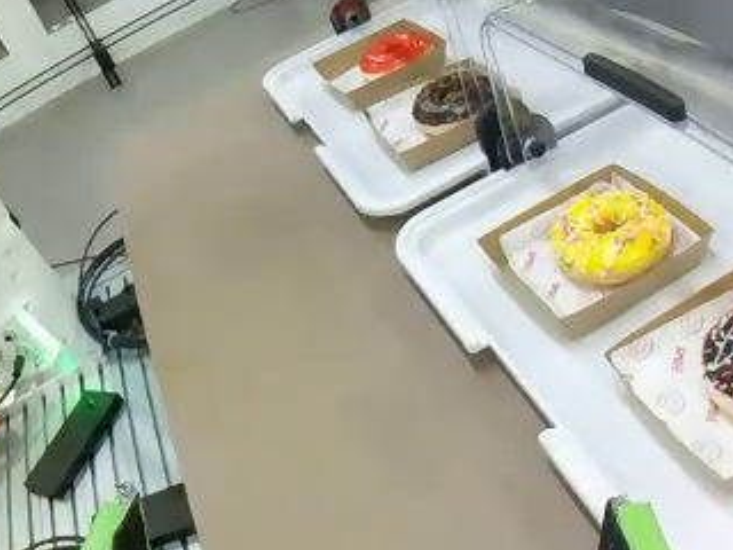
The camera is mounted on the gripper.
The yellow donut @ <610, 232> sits 63.2 centimetres from the camera.
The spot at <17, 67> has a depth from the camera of 387.8 centimetres.
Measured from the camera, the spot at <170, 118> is 119.4 centimetres away.
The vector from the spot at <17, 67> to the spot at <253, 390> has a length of 378.7 centimetres.
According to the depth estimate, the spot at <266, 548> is 55.4 centimetres from the camera.
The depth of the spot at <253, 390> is 68.2 centimetres.
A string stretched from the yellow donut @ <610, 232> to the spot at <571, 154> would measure 13.3 centimetres.
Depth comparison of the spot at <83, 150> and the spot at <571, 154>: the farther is the spot at <83, 150>.
